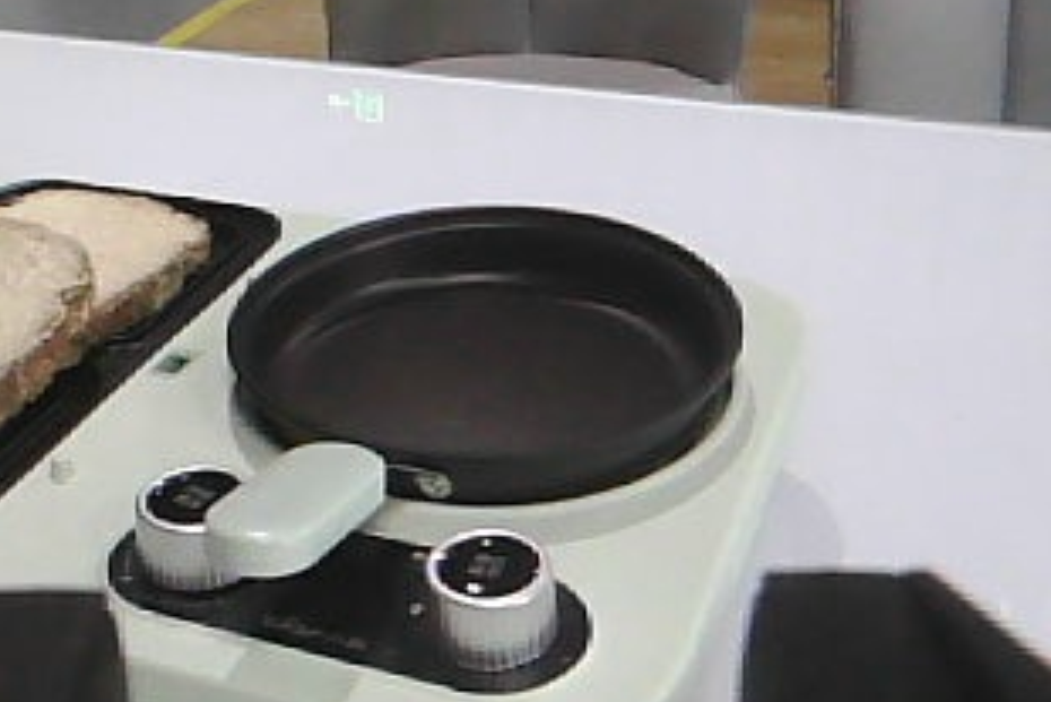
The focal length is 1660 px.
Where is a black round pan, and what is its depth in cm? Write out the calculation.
Pixel: (520, 354)
Endpoints: (232, 356), (737, 356)
Size in pixels = 737 - 232 = 505 px
True size: about 15.7 cm
Depth = focal length * true size / size in pixels = 1660 * 15.7 / 505 = 51.6 cm
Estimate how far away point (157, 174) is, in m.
0.854
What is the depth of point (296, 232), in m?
0.644
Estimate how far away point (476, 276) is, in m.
0.601
